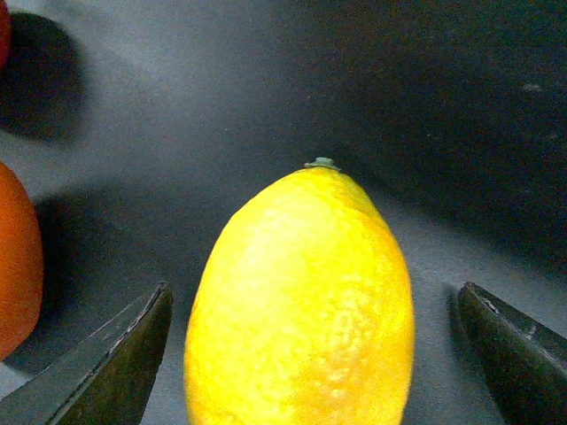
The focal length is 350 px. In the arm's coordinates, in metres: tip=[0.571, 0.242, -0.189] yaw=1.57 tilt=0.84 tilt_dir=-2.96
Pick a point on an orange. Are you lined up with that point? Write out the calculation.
Orange: pixel (13, 257)
Going straight down, the gripper lands at: (310, 296)
Error right in the picture ≈ -0.092 m
Error up in the picture ≈ 0.010 m
Picture right, in the arm's axes = (cos(yaw), sin(yaw)) = (cos(1.57), sin(1.57)) = (0.001, 1.000)
Picture up, in the arm's axes = (-sin(yaw), cos(yaw)) = (-1.000, 0.001)
Move = error right * picture right + error up * picture up = -0.092 * (0.001, 1.000) + 0.010 * (-1.000, 0.001) = (-0.010, -0.092) m
Target = tip + move = (0.571, 0.242) + (-0.010, -0.092) = (0.561, 0.150) m
Distance to move = sqrt((-0.010)^2 + (-0.092)^2) = 0.093 m
Lined up (within 0.02 m)? 0.093 >= 0.02, so no
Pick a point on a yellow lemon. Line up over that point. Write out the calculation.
Yellow lemon: pixel (301, 301)
Going straight down, the gripper lands at: (310, 296)
Error right in the picture ≈ 0.002 m
Error up in the picture ≈ -0.004 m
Picture right, in the arm's axes = (cos(yaw), sin(yaw)) = (cos(1.57), sin(1.57)) = (0.001, 1.000)
Picture up, in the arm's axes = (-sin(yaw), cos(yaw)) = (-1.000, 0.001)
Move = error right * picture right + error up * picture up = 0.002 * (0.001, 1.000) + (-0.004) * (-1.000, 0.001) = (0.004, 0.002) m
Target = tip + move = (0.571, 0.242) + (0.004, 0.002) = (0.575, 0.244) m
Distance to move = sqrt(0.004^2 + 0.002^2) = 0.004 m
Lined up before moving (within 0.02 m)? 0.004 < 0.02, so yes
